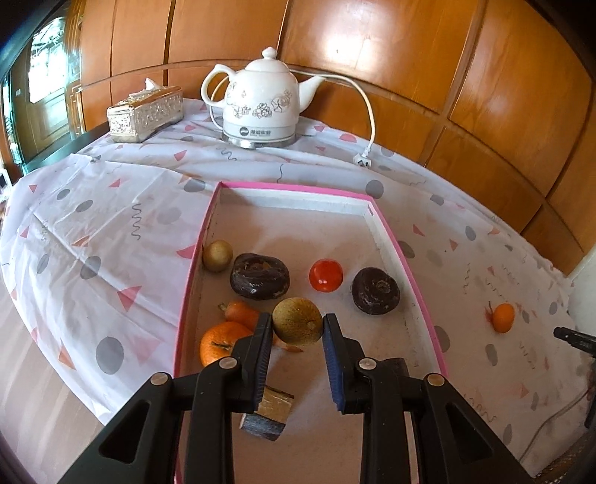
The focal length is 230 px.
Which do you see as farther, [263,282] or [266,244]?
[266,244]

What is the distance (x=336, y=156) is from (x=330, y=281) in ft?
1.027

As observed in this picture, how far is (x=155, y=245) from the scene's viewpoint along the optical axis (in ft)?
0.659

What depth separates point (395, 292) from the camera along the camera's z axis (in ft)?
0.602

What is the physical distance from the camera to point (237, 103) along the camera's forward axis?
318mm

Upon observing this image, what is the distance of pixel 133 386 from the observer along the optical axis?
0.380 ft

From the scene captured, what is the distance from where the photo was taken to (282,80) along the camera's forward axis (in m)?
0.304

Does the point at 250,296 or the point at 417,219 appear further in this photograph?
the point at 417,219

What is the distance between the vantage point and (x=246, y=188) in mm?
245

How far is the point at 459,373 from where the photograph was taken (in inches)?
6.51

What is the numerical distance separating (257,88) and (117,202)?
0.282 m

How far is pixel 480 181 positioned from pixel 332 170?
39.8 centimetres

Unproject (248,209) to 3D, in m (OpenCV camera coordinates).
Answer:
(-0.054, -0.057, 0.252)

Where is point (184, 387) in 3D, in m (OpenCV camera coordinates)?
(-0.039, 0.044, 0.064)

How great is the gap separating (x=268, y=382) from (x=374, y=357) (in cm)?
8.7

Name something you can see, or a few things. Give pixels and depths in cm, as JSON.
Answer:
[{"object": "pink-rimmed box", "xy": [196, 264], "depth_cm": 16.8}, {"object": "white kettle", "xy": [261, 101], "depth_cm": 31.2}, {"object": "cut chunk", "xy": [270, 413], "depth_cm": 10.3}, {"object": "small tan fruit", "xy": [218, 255], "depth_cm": 17.8}, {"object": "orange", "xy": [220, 343], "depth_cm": 12.0}, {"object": "tomato", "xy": [326, 274], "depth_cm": 18.5}]

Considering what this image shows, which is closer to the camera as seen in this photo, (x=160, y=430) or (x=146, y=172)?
(x=160, y=430)

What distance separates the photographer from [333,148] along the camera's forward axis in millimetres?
432
